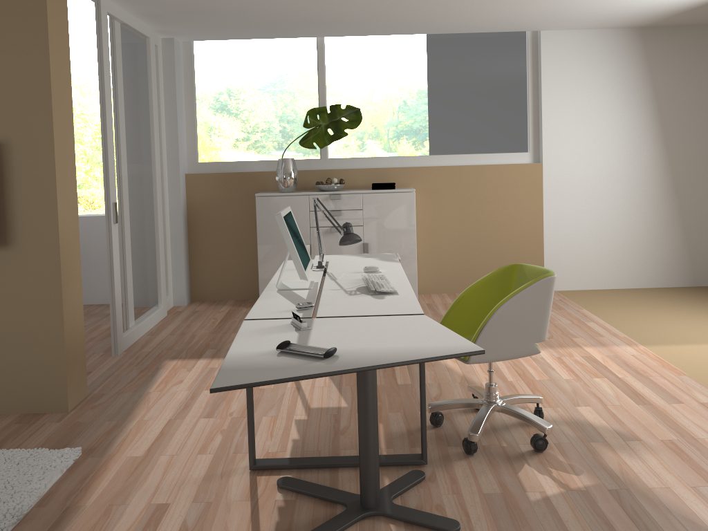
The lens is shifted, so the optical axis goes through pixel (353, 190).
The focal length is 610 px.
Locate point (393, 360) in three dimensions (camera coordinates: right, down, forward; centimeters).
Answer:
(14, 58, 208)

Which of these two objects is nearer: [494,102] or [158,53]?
[158,53]

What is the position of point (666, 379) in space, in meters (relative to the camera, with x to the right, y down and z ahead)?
(1.89, 1.15, 3.68)

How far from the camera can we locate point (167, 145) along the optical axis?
19.5 ft

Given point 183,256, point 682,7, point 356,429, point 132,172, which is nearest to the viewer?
point 356,429

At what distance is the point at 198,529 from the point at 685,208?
5647mm

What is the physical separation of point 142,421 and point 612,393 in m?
2.65

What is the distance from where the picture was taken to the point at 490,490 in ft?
8.27

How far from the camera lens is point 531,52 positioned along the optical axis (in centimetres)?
619

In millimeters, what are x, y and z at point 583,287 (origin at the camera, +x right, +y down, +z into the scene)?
(2350, 999, 6219)

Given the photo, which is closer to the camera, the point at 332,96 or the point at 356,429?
the point at 356,429

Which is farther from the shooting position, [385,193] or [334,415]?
[385,193]

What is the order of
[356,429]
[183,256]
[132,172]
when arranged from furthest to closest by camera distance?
[183,256] → [132,172] → [356,429]

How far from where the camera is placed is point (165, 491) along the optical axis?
259 centimetres

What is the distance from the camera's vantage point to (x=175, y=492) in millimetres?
2579

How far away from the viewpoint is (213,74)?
6.21 metres

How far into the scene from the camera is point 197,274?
6198 mm

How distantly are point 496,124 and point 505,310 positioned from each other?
12.1 ft

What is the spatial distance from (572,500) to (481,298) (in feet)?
3.39

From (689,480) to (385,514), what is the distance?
1304mm

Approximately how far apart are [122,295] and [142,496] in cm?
232

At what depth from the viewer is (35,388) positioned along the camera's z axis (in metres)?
3.46

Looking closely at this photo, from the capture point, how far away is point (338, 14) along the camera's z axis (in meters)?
5.18
